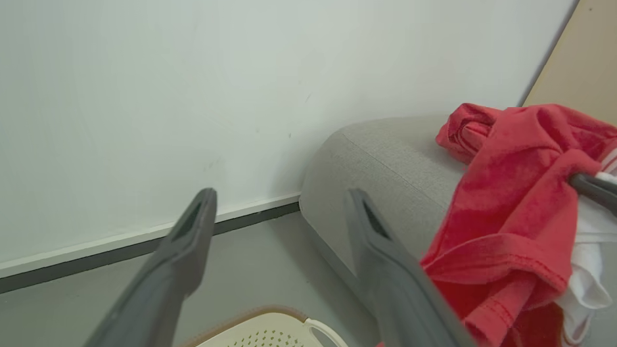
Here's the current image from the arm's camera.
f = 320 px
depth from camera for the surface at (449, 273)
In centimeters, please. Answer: Around 21.4 centimeters.
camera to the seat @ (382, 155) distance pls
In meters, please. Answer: 0.647 meters or so.
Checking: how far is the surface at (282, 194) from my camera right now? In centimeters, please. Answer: I'd estimate 90.9 centimeters.
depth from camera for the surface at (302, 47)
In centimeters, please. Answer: I'd say 70.6 centimeters.
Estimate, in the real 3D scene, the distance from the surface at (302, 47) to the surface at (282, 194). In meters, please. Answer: About 0.395 meters, straight-line.
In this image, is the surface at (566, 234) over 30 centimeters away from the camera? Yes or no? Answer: No
